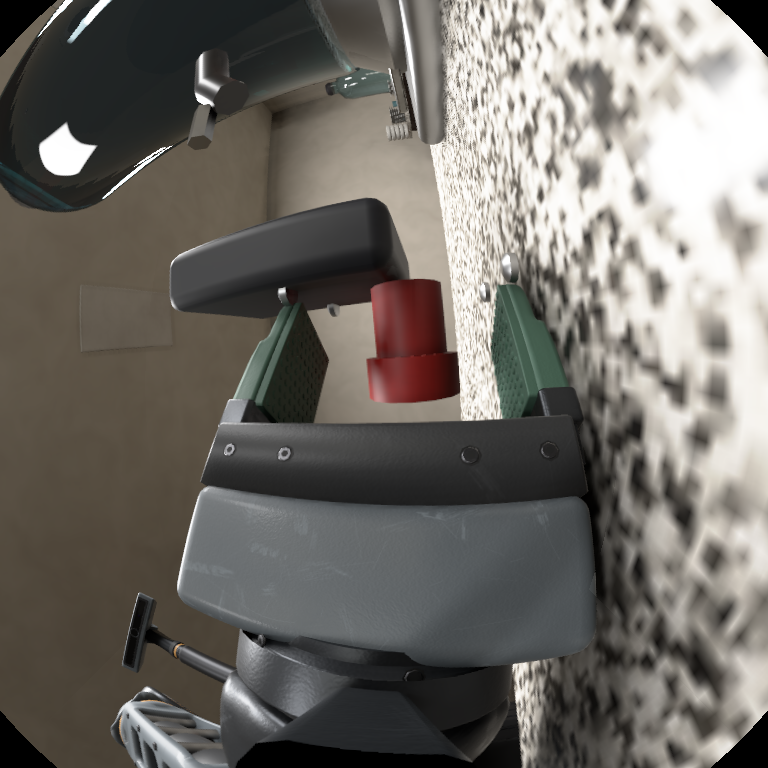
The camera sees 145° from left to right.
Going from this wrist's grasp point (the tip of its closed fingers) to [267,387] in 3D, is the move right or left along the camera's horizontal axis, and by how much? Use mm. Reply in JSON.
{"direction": "left", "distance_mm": 46}

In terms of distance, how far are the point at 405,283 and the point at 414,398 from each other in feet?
0.16

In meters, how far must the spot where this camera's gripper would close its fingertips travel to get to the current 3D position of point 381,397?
0.03

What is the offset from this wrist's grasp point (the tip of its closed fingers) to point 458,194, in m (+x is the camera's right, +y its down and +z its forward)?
(0.064, -0.157, 0.118)

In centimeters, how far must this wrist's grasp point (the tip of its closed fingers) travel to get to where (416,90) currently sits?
23.4

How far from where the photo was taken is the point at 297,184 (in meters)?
3.47

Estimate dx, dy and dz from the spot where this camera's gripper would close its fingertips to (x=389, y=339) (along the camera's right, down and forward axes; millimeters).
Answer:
(-6, 6, 2)

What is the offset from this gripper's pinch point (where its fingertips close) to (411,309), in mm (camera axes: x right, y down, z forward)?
(4, -6, -3)

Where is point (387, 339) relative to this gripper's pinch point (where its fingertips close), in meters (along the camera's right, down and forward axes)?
(-0.006, 0.006, 0.003)

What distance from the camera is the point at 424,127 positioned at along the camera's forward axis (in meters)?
0.23

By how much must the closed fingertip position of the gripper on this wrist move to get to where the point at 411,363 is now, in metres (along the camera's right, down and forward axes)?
(0.003, 0.017, -0.006)

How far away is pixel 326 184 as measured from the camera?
3.41 metres

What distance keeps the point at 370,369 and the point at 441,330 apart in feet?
0.12

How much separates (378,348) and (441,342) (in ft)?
0.09

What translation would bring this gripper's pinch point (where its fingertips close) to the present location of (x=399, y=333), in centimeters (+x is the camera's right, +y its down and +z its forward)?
(-0.1, 0.4, -0.1)

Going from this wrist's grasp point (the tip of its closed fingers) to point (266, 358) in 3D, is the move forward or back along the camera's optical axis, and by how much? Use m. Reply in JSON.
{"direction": "back", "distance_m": 0.027}

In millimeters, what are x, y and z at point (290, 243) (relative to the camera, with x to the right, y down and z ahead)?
(-35, -52, 101)

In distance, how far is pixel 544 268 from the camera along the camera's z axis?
0.08 metres

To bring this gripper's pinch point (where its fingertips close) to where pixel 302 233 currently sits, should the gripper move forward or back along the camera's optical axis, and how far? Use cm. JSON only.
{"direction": "back", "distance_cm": 2.9}

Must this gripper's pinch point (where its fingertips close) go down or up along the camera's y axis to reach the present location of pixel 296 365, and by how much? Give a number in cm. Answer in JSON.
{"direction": "down", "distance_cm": 1.8}
